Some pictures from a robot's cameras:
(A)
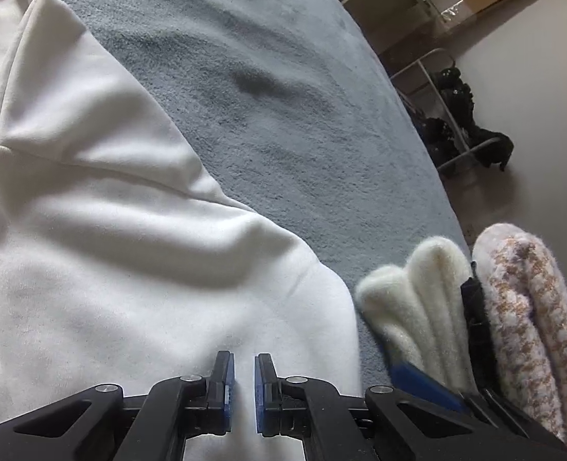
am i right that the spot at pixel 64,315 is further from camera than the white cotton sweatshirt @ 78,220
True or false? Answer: False
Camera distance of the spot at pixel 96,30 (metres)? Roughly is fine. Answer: 0.20
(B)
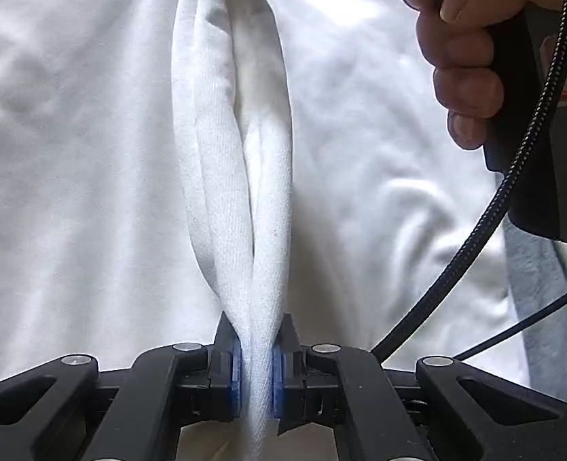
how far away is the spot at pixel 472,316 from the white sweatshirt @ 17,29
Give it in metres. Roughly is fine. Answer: 0.30
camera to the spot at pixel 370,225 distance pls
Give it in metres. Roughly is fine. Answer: 0.28
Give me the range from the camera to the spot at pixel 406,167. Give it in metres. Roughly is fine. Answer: 0.31
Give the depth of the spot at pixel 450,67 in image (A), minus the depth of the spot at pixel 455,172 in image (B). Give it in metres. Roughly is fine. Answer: 0.97
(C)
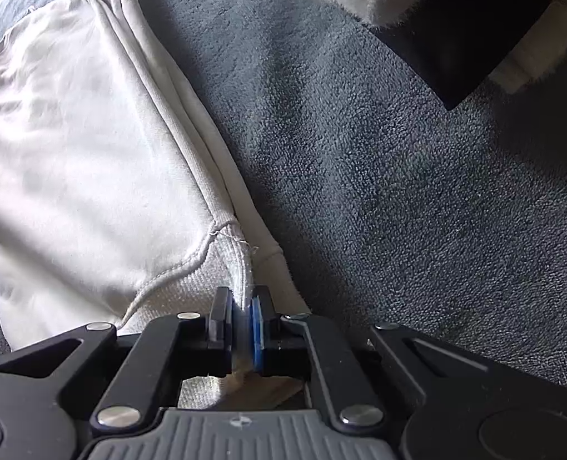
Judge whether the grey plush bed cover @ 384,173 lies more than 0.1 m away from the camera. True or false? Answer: True
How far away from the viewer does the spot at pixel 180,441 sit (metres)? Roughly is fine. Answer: 0.05
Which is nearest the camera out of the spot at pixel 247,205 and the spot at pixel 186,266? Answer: spot at pixel 186,266
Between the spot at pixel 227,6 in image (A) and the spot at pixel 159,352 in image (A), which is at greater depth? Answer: spot at pixel 227,6 in image (A)
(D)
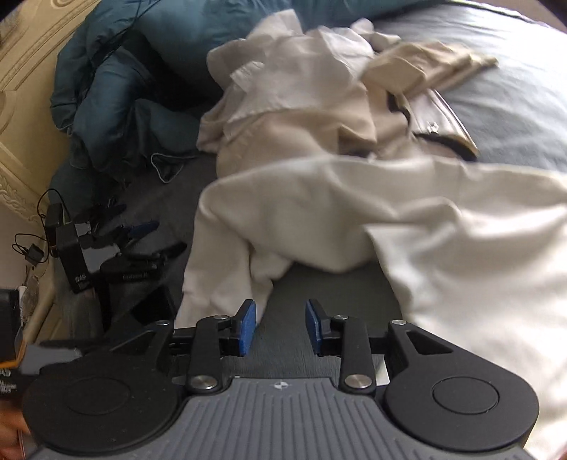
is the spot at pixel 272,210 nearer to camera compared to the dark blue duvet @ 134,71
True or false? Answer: True
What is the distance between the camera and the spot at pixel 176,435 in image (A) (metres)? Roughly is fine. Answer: 0.07
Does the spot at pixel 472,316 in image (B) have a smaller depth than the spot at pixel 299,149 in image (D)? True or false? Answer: False
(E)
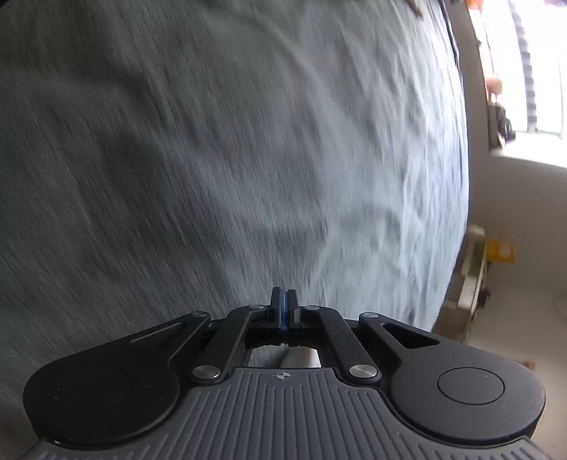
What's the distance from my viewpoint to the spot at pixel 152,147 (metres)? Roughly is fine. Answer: 0.11
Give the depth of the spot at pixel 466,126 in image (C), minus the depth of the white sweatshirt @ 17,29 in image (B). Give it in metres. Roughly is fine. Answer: -0.03
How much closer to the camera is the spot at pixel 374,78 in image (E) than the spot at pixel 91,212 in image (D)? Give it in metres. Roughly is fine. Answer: 0.18
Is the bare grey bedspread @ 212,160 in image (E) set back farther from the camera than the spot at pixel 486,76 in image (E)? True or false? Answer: False
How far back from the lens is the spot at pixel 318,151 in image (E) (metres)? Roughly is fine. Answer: 0.20
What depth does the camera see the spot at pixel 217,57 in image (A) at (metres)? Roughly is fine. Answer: 0.27
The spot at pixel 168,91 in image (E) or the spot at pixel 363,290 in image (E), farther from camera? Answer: spot at pixel 363,290 in image (E)
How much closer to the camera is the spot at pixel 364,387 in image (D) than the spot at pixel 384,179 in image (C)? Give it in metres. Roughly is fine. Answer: 0.12
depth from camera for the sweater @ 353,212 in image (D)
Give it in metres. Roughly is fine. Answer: 0.21
